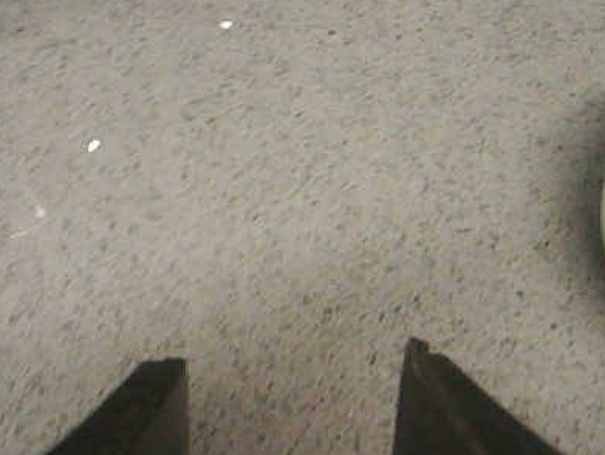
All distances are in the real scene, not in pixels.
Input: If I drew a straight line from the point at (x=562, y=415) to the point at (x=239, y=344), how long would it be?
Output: 0.126 m
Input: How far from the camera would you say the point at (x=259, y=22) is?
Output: 0.351 m
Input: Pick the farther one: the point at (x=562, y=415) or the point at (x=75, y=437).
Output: the point at (x=562, y=415)
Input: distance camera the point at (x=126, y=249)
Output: 0.305 m
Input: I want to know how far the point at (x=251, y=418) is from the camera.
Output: 0.282 m
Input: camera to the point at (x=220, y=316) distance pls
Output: 0.296 m
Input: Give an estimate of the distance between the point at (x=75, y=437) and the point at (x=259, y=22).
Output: 0.287 m
